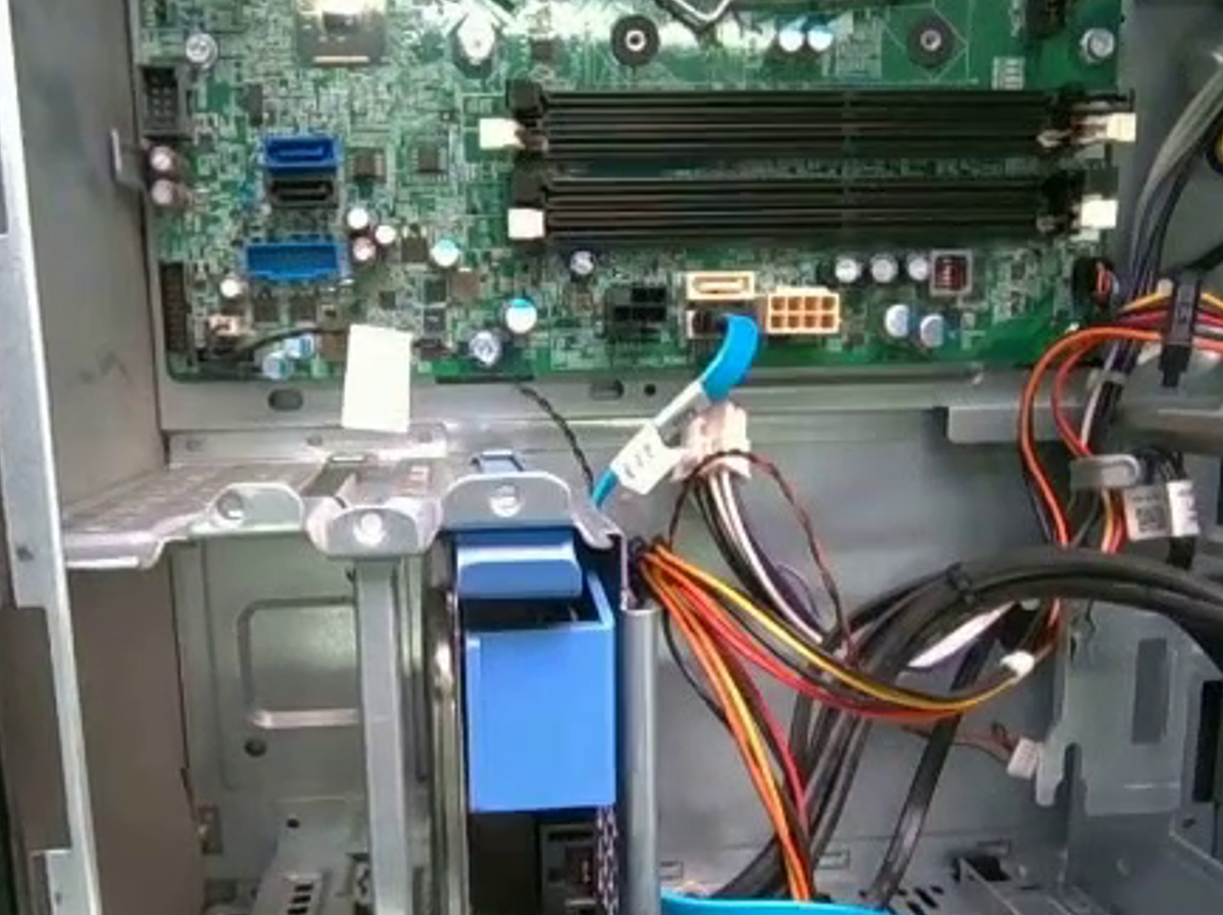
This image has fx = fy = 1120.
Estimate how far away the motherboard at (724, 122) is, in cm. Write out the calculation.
Actual span ~ 24.1 cm
Opposite edges: (142, 122), (1131, 122)
Span in the image = 1131 - 142 = 989 px
Distance from the camera = focal length * actual span / span in the image = 1120 * 24.1 / 989 = 27.3 cm
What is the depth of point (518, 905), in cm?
16.8
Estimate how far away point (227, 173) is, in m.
0.275
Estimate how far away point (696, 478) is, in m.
0.297
